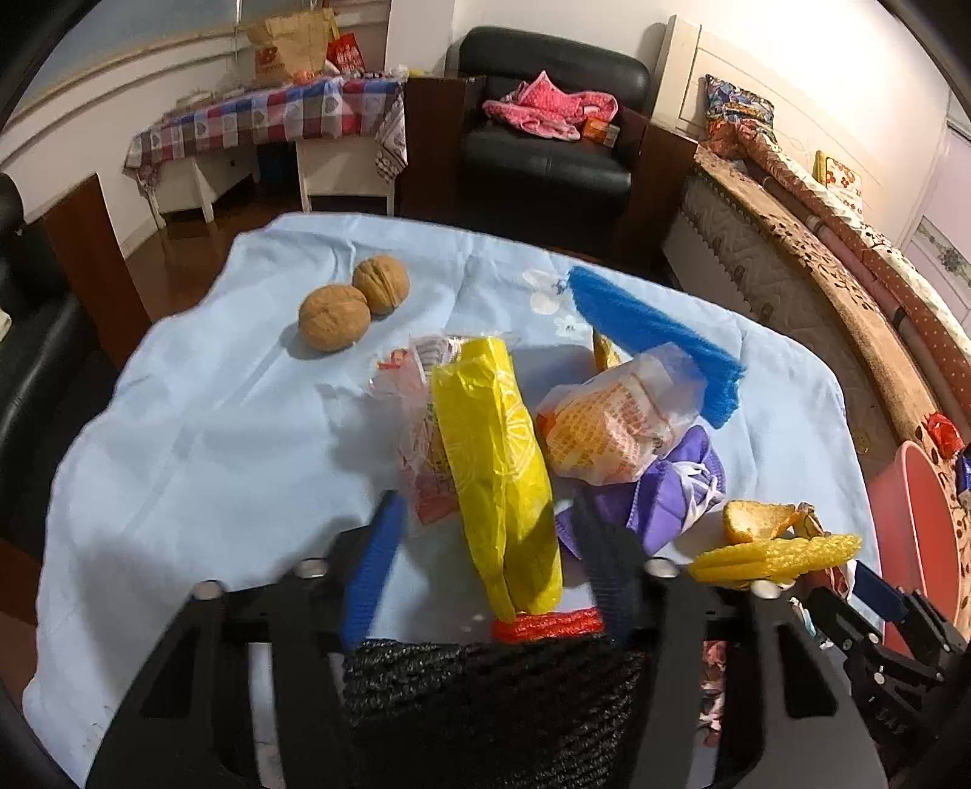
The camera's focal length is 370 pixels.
Query: How wide does the hand have to open to take the long yellow plastic bag at (x=493, y=453)?
Result: approx. 3.1 centimetres
Query: Tell me how far into the scene the purple bag at (x=679, y=486) sits, measured from the camera.
Result: approx. 14.1 centimetres
Query: Depth reading at the light blue cloth at (x=237, y=448)?
Result: approx. 14.5 centimetres
Query: How far does the camera sit from the long yellow plastic bag at (x=493, y=453)?
Result: approx. 11.3 centimetres
